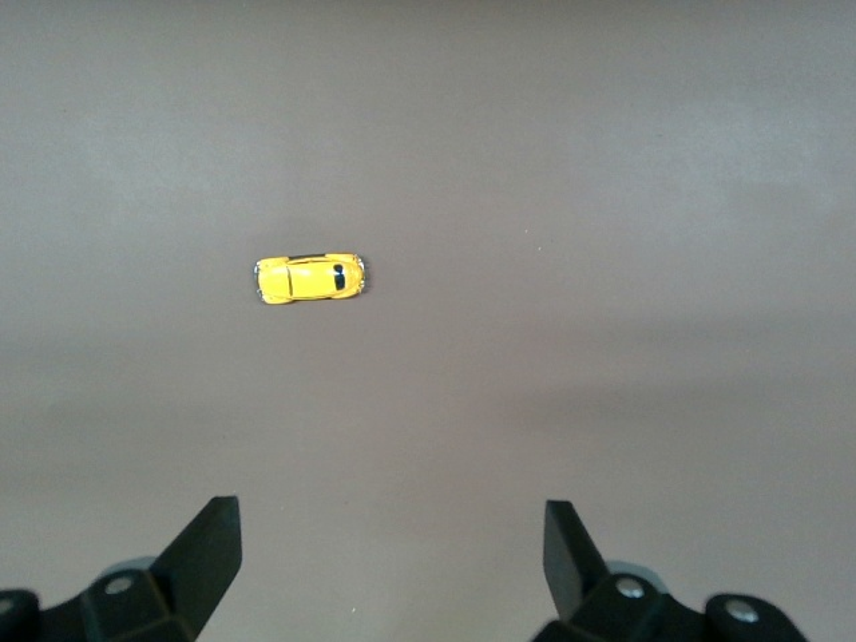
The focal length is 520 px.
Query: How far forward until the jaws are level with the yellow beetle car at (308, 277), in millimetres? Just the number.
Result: 359
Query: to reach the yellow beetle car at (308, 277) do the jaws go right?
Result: no
